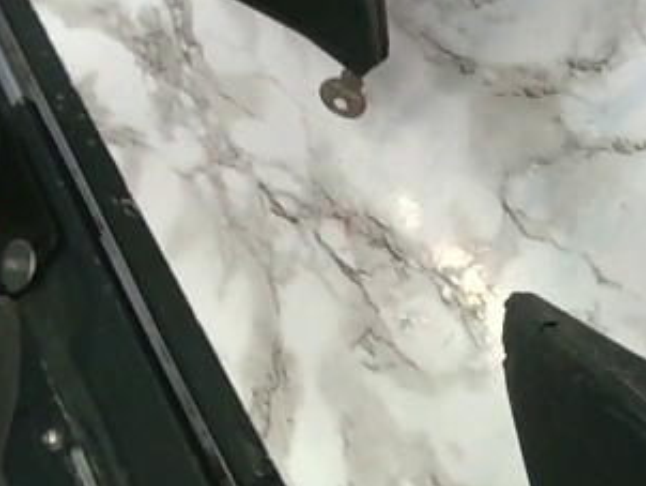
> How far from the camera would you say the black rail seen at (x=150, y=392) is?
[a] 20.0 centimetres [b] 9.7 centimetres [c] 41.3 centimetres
[c]
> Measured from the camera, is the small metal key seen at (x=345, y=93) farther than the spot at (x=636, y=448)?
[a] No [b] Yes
[b]
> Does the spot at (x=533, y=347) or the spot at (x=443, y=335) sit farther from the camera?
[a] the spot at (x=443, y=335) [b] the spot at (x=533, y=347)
[a]
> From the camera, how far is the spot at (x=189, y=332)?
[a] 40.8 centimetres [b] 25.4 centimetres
[a]
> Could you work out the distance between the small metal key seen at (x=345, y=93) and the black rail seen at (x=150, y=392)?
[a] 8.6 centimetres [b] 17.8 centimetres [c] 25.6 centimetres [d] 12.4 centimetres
[b]
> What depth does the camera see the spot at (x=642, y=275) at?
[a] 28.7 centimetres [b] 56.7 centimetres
[a]
